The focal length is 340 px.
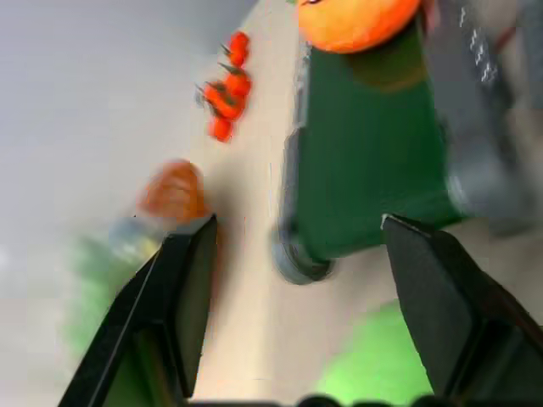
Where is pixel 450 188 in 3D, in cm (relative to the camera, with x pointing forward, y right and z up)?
(10.9, 5.9, 0.5)

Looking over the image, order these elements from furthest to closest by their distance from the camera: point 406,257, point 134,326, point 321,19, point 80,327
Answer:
point 80,327 → point 321,19 → point 406,257 → point 134,326

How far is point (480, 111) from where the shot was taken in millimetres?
110

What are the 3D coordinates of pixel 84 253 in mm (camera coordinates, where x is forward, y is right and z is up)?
(368, -207, -54)

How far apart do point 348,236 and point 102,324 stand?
105mm

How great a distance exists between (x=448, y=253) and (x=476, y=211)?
0.038 metres

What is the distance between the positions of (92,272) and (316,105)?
0.278m

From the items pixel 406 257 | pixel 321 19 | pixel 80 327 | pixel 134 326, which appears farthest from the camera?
pixel 80 327

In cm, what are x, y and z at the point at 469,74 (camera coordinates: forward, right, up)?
(12.0, 7.2, 4.7)

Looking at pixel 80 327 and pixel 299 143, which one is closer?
pixel 299 143

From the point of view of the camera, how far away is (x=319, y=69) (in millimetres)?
217

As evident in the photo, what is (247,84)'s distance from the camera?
20.56 inches

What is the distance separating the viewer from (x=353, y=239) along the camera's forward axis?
14.2 cm

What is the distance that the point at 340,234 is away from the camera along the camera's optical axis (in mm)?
147

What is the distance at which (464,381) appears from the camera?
0.222 feet

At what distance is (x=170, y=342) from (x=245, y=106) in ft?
1.640

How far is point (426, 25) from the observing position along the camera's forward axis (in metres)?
0.152

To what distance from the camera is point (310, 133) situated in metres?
0.195

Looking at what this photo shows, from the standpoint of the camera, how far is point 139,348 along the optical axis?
0.060 m

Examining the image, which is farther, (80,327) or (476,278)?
(80,327)

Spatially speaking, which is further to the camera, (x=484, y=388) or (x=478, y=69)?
(x=478, y=69)

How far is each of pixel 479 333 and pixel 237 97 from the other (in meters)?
0.485

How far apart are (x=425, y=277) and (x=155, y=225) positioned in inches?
13.00
